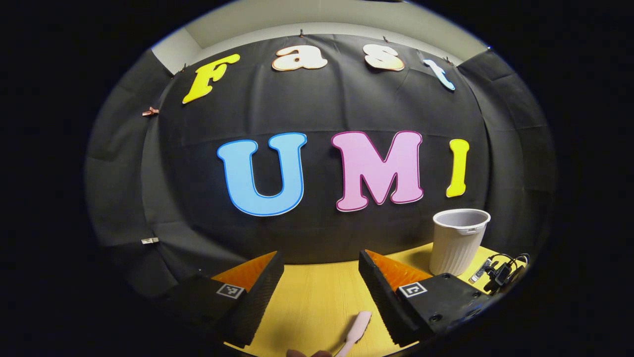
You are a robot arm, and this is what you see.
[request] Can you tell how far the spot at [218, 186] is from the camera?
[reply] 497mm.
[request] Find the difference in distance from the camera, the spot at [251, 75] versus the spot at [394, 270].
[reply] Around 343mm deeper.
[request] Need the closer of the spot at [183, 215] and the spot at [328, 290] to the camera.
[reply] The spot at [328, 290], by the look of it.
